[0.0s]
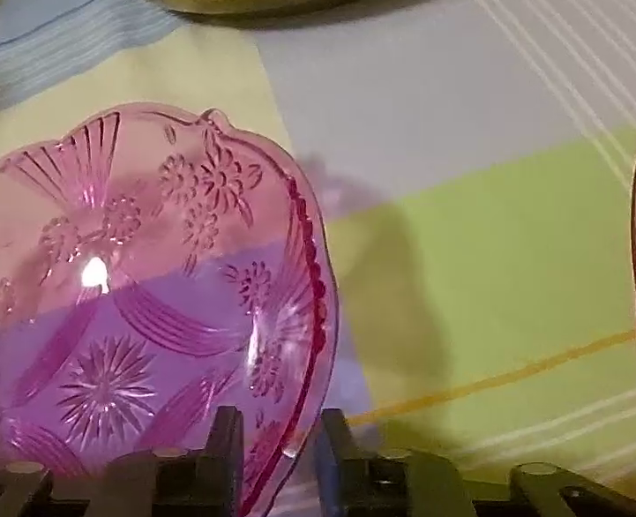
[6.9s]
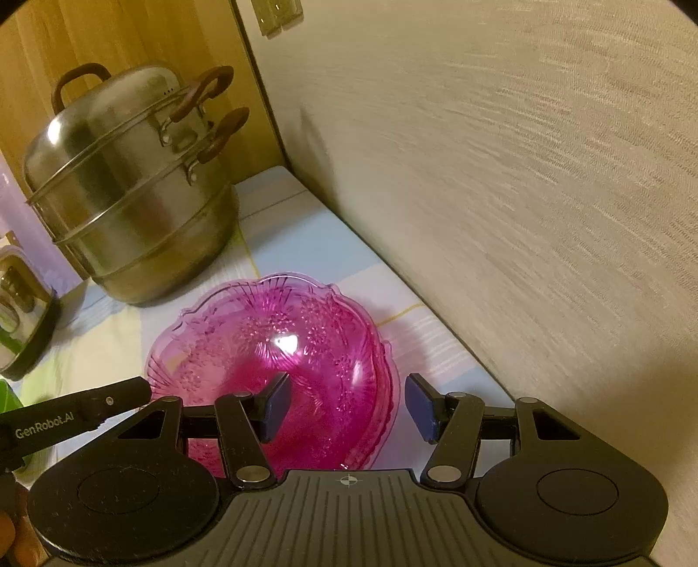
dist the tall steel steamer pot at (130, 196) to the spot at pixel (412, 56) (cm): 31.1
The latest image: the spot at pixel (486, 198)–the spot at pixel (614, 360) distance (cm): 10.7
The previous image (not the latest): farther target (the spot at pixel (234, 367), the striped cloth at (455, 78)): striped cloth at (455, 78)
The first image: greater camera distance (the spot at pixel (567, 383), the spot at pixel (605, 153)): spot at pixel (605, 153)
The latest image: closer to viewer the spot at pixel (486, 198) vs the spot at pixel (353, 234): spot at pixel (486, 198)
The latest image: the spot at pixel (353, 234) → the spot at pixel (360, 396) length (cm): 22.7
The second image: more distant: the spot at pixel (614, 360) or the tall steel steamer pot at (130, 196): tall steel steamer pot at (130, 196)
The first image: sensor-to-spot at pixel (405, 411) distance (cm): 18.7
